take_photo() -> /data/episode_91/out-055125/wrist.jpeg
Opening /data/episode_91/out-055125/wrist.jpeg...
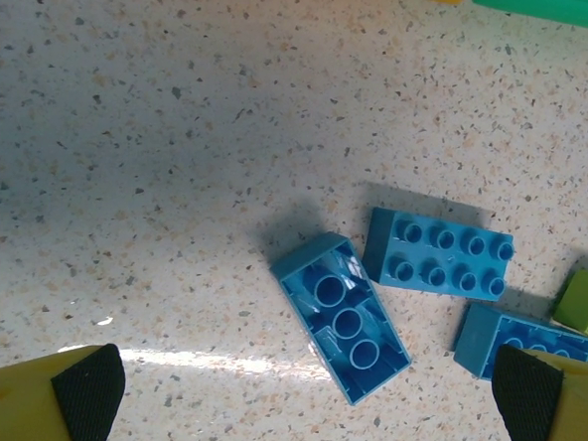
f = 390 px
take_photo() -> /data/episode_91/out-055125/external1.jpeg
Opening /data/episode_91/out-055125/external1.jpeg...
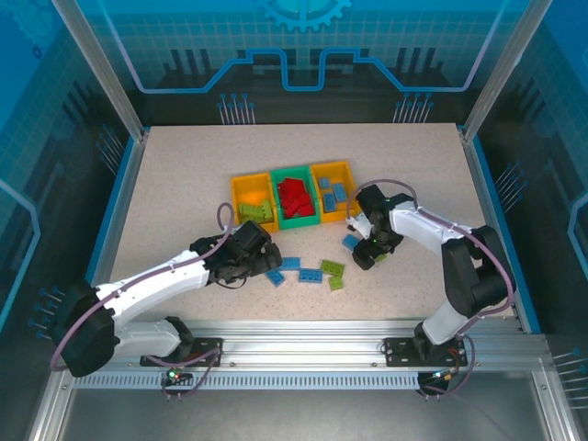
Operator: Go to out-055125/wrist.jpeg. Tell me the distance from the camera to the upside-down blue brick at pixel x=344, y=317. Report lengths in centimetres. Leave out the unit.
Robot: 15.8
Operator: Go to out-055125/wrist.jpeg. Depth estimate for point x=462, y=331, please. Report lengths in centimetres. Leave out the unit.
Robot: 19.5
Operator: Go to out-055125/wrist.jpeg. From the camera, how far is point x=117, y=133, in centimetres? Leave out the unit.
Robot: 14.4
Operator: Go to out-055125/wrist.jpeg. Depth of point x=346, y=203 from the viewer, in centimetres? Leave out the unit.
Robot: 17.1
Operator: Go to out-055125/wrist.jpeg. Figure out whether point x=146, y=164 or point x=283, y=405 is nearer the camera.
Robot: point x=146, y=164
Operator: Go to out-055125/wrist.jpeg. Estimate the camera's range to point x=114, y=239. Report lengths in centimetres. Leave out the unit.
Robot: 14.8
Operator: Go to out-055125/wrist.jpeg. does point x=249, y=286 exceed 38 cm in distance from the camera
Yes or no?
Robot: No.
